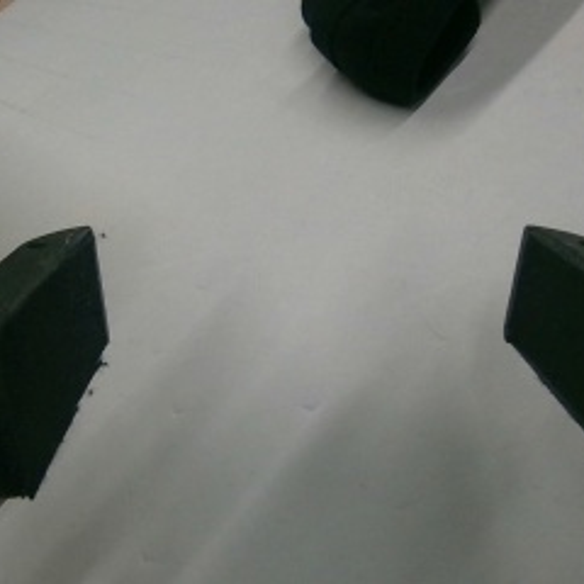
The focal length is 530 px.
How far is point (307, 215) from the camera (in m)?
0.168
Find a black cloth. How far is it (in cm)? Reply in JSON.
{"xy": [390, 37], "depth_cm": 16.6}
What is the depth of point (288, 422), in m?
0.130
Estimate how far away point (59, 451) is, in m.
0.145
